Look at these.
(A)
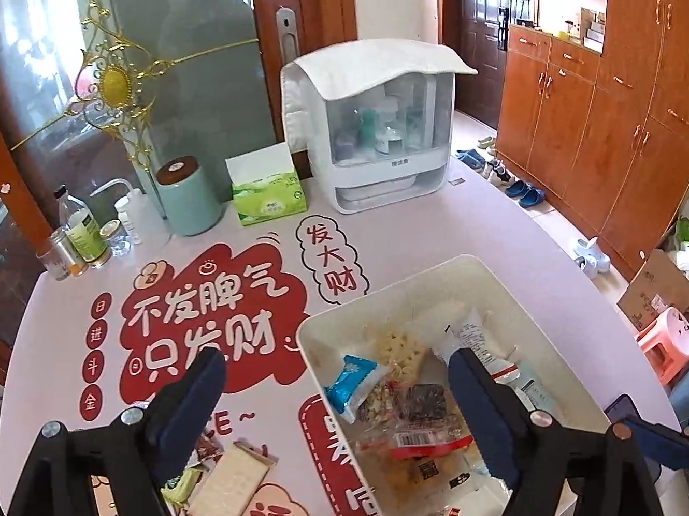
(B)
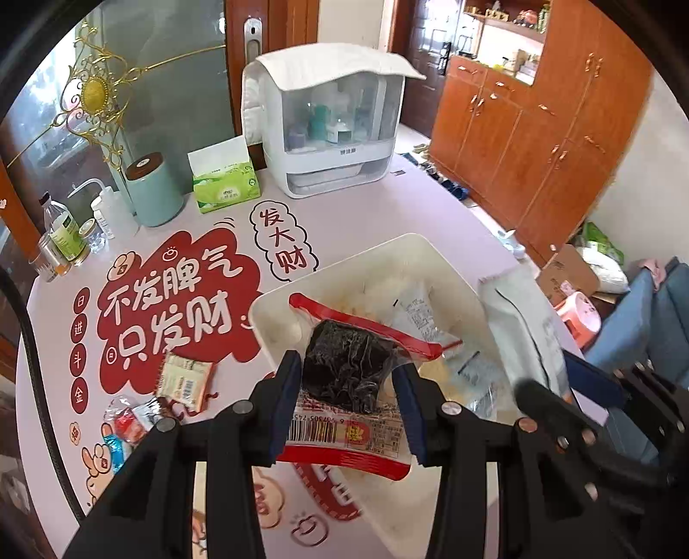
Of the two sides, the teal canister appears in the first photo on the left.
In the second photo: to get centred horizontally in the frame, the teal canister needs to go right.
